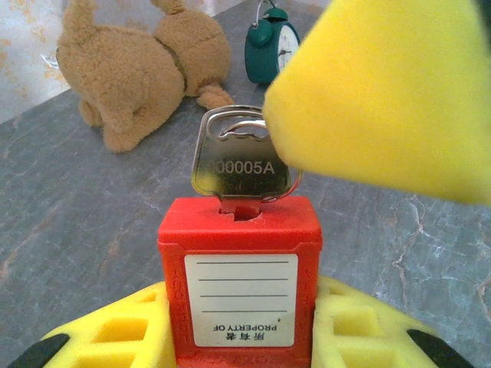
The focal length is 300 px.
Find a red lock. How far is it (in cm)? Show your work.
Pixel: (241, 277)
Edges: (166, 282), (316, 282)
Size in pixels = 316 - 166 = 150 px
Real size ≈ 3.6 cm
Distance from the camera = focal length · real size / size in pixels = 300 · 3.6 / 150 = 7.2 cm
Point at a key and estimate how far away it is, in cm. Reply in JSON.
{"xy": [239, 169], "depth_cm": 7.2}
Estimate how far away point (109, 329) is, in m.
0.065
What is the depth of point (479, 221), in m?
0.290
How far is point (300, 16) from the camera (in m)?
0.616
